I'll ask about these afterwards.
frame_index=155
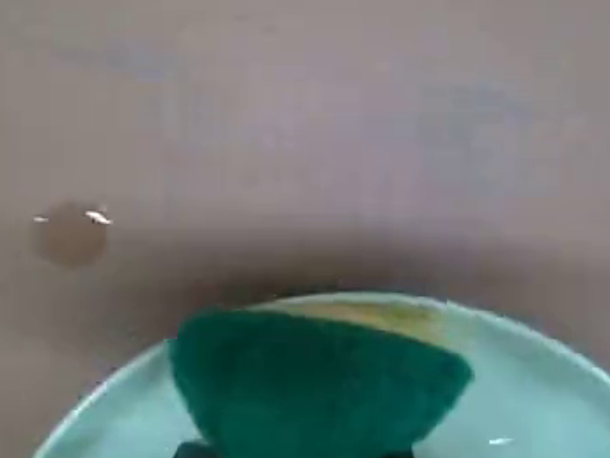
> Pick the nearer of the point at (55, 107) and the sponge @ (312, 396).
sponge @ (312, 396)
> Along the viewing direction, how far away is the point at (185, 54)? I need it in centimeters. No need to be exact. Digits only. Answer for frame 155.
17
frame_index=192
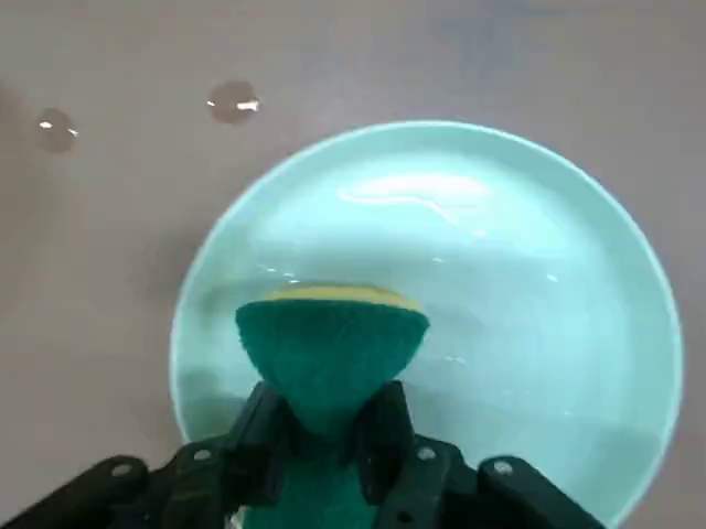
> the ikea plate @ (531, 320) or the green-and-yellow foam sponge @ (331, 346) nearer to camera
green-and-yellow foam sponge
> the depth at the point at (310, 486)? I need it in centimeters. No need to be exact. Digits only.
13
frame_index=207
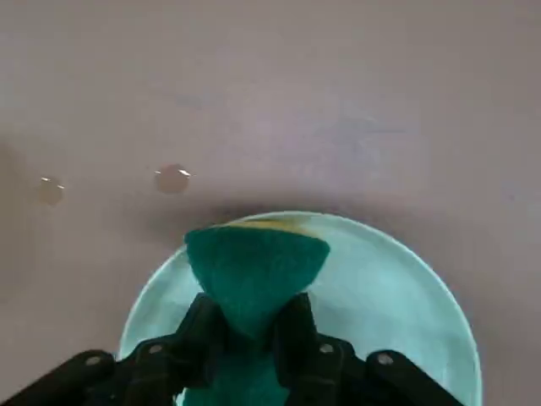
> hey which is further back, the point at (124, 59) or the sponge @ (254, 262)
point at (124, 59)
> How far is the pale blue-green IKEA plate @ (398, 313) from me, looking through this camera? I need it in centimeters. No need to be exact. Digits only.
17
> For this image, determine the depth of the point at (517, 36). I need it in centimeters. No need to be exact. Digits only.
16
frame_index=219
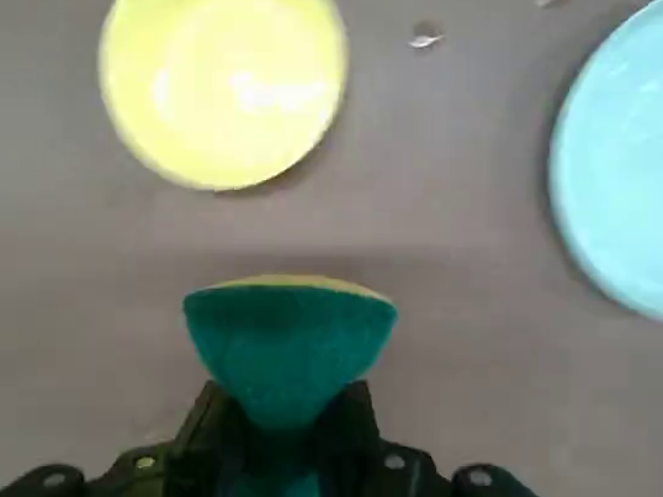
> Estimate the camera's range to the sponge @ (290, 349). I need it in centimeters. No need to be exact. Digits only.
12
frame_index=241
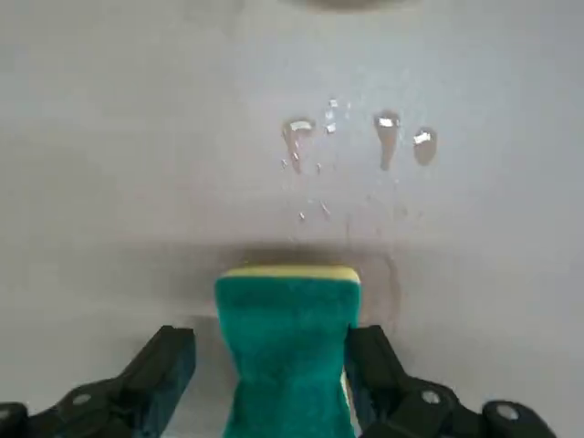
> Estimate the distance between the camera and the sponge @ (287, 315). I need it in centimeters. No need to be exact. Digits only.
15
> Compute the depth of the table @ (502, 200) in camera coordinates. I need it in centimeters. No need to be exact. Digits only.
18
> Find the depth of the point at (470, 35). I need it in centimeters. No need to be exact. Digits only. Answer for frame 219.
27
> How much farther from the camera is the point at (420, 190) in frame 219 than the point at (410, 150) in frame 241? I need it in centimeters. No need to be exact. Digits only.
11
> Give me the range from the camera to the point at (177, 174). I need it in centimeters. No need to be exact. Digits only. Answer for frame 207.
18
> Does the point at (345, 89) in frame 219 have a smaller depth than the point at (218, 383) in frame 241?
no
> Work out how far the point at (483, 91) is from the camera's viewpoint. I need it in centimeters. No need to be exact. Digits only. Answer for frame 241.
17
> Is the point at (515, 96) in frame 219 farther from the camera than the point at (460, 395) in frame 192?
yes
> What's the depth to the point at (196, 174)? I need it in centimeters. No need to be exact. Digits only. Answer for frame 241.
19
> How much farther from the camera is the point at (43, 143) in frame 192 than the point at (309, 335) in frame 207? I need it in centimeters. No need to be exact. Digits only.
6
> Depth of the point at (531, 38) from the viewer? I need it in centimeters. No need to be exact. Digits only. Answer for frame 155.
16
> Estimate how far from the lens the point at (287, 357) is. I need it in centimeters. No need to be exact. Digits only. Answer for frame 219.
12
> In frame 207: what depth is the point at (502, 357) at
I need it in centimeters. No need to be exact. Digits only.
18
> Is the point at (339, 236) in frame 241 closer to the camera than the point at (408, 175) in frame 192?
no
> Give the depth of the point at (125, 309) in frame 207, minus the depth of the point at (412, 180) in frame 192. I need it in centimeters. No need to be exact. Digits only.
3
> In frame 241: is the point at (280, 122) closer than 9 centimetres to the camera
no
